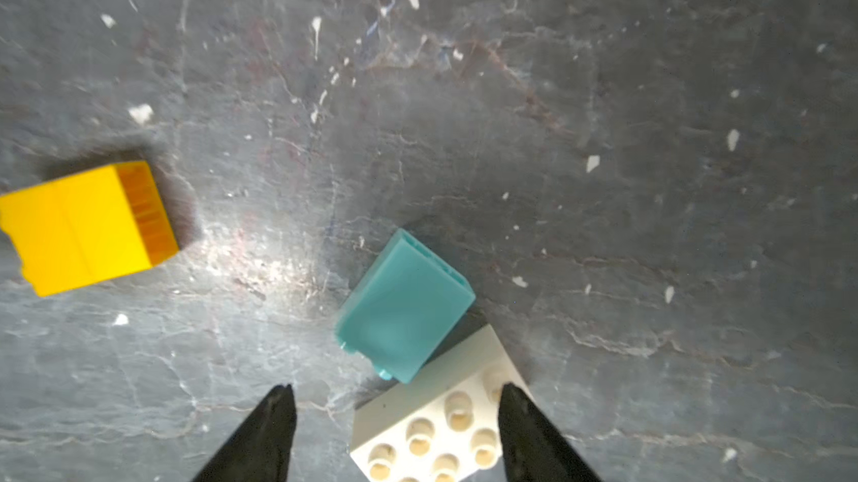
### If this photo were printed and then turned round through a half circle, which side would the yellow brick located at (89, 230) be on, left or right?
right

### In the camera image, the yellow brick located at (89, 230) is absent from which side of the glossy blue oblong brick located at (410, 300): left or right?
right

